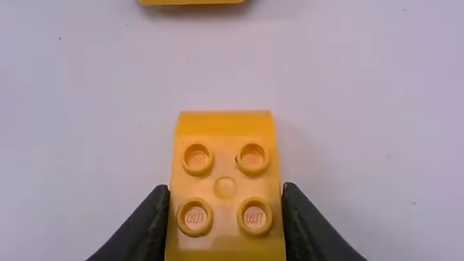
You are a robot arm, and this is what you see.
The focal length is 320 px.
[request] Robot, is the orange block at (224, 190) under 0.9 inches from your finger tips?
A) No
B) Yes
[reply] B
